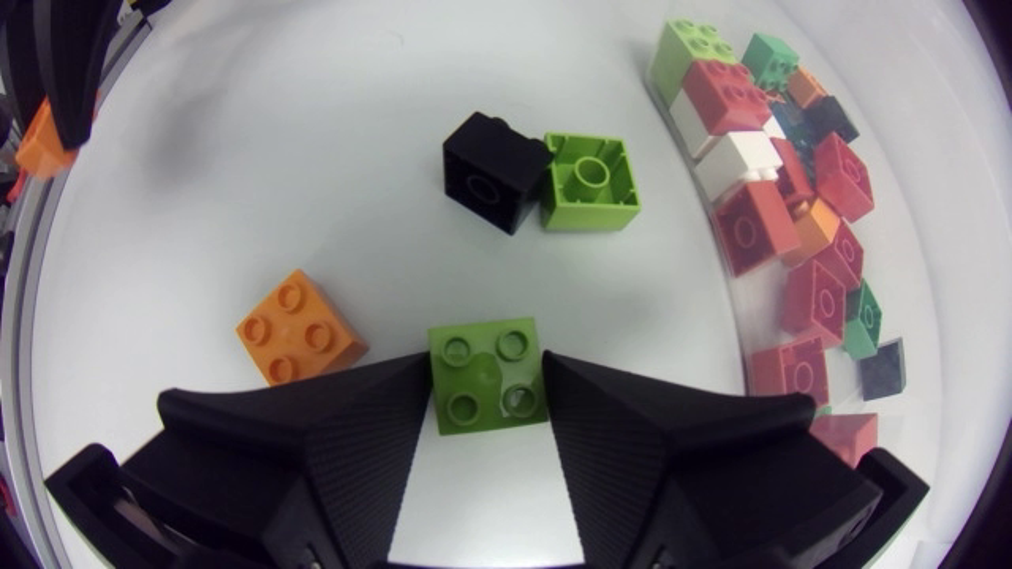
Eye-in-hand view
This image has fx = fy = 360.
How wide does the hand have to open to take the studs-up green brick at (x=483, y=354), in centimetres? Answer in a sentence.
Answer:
It measures about 3.6cm.
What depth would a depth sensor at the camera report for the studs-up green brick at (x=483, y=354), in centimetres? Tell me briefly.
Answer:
Roughly 11.9cm from the viewpoint.
